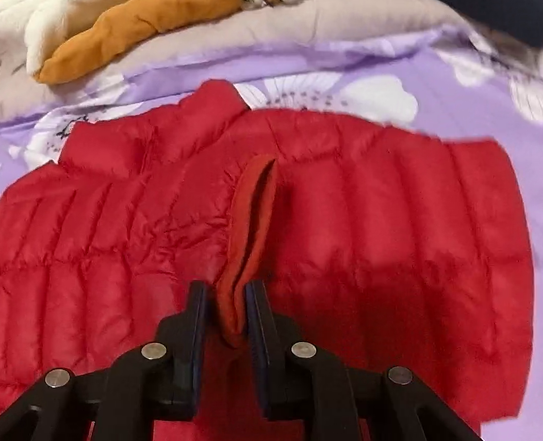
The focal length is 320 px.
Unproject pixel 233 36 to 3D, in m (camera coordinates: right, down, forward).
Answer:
(-0.037, -0.209, 0.318)

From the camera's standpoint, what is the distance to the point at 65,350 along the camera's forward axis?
0.493ft

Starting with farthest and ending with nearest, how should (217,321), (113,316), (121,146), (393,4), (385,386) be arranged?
(393,4) → (121,146) → (113,316) → (217,321) → (385,386)

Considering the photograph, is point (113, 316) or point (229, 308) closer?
point (229, 308)

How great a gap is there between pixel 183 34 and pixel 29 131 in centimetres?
28.8

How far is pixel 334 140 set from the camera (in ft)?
0.691

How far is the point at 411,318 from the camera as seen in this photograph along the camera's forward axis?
5.44 inches

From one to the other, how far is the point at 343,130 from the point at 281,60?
153 millimetres

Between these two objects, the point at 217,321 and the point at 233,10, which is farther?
the point at 233,10

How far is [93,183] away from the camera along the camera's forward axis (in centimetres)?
23.9

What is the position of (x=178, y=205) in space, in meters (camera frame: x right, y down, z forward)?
(-0.058, -0.009, 0.193)

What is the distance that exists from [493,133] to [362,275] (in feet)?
0.657

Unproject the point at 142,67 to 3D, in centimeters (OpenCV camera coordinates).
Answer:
(-15.3, -18.7, 33.2)

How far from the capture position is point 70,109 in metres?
0.369

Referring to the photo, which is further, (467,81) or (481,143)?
(467,81)

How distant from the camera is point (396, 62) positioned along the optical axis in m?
0.305

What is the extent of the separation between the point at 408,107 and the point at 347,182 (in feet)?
0.451

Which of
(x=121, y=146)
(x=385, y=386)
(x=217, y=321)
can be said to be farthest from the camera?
(x=121, y=146)

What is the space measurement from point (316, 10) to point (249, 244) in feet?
0.989

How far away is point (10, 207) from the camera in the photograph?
0.231 meters

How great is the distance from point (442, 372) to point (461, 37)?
0.367 meters

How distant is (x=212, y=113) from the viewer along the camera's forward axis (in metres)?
0.247

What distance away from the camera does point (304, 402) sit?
0.221ft
